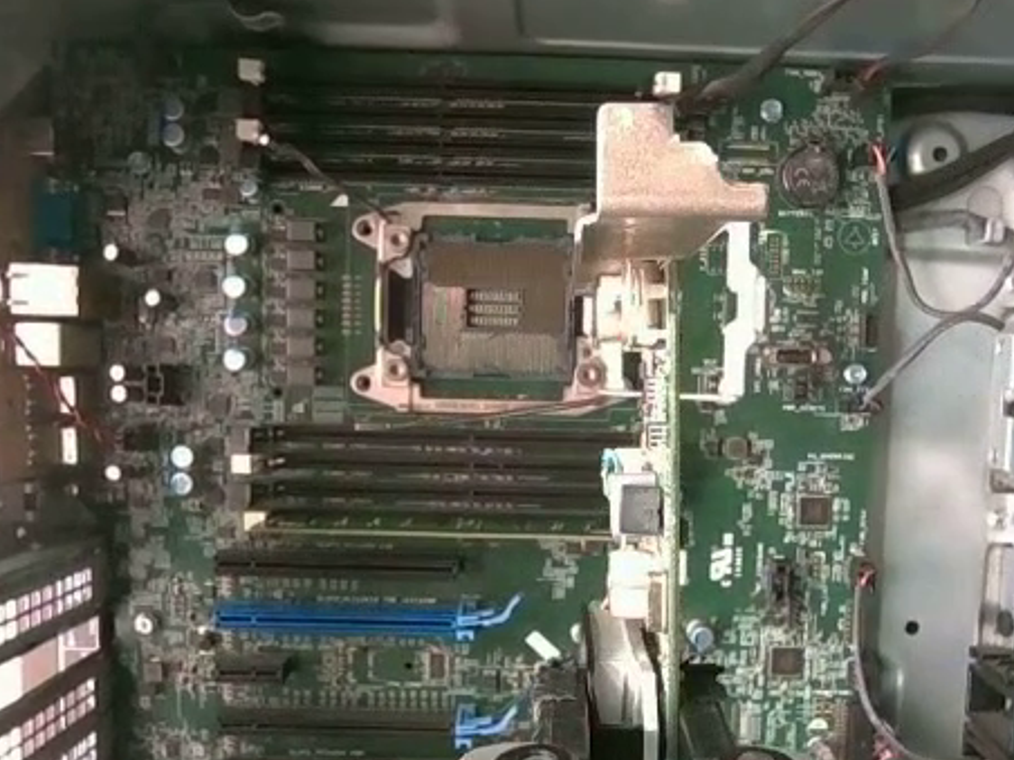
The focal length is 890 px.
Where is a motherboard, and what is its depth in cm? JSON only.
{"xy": [413, 431], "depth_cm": 32.5}
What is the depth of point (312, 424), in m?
0.324
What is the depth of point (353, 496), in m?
0.325
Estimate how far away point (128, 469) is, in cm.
32.6
